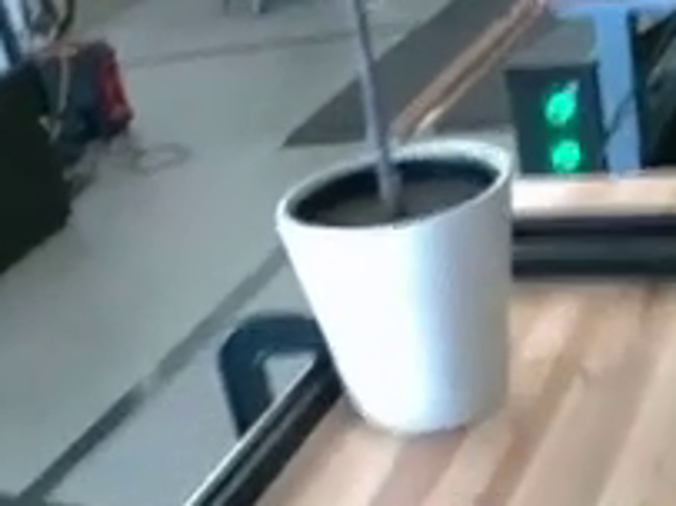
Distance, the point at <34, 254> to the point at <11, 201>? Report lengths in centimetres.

20.5 cm

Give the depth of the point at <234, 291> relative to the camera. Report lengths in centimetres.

318.5 cm

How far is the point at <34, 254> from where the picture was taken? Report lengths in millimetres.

3820 mm

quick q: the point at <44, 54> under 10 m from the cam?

Yes

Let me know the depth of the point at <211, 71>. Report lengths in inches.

220.8 in

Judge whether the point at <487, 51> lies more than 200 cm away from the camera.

Yes

